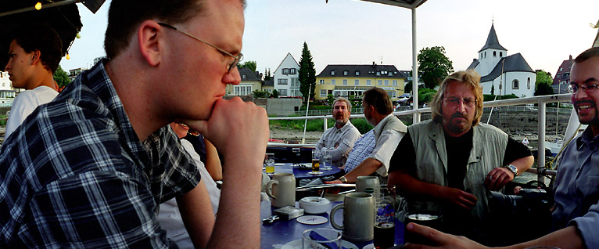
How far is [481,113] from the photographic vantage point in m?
2.44

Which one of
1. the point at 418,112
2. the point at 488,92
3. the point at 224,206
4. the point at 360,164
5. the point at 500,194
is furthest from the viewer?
the point at 488,92

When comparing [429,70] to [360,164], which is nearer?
[360,164]

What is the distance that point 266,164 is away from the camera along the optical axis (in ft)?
10.6

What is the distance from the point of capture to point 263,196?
6.04 feet

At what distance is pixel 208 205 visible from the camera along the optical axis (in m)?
1.19

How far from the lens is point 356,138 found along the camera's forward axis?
4281 mm

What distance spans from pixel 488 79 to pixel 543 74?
9835mm

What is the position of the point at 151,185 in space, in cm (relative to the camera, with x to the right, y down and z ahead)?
(-39, 16, 100)

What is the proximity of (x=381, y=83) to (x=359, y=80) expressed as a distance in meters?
3.65

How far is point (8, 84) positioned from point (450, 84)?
3005mm

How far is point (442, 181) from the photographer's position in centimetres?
234

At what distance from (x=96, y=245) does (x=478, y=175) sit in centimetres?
220

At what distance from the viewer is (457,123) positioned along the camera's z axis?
2.36 meters

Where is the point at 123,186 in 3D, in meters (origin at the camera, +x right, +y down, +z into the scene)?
(-0.30, 0.10, 0.64)

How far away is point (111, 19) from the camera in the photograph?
0.80m

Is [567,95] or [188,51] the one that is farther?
[567,95]

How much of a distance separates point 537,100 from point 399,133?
1.10 meters

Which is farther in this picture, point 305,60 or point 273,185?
point 305,60

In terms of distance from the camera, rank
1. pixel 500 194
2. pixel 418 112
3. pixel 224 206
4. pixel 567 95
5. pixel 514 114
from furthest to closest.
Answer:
pixel 514 114
pixel 418 112
pixel 567 95
pixel 500 194
pixel 224 206

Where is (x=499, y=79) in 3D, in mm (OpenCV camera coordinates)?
(30763, -6944, 59429)

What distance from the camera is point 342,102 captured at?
4646mm

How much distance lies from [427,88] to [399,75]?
22.2 m
